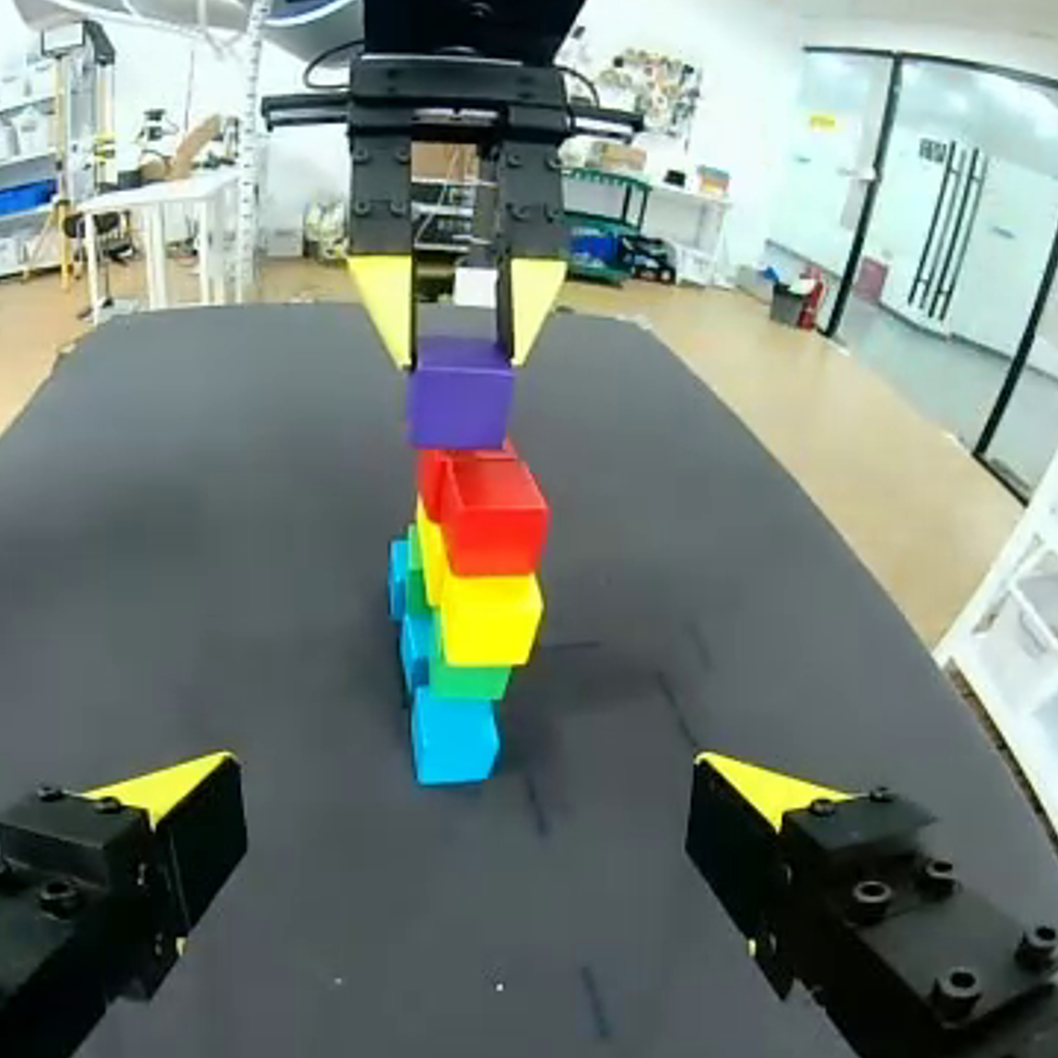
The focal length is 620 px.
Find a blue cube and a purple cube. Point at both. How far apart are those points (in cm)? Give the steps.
Blue cube: pixel (454, 730), depth ≈ 23.6 cm
Purple cube: pixel (459, 377), depth ≈ 18.7 cm
Difference in the image plane ≈ 12.4 cm
Depth difference = 23.6 - 18.7 = 4.9 cm
Total distance = √(difference in the image plane² + depth difference²) = √(12.4² + 4.9²) = 13.3 cm
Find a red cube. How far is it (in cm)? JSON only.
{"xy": [492, 521], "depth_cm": 20.1}
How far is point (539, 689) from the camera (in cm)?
29.4
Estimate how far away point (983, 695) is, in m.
1.15
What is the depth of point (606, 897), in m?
0.21
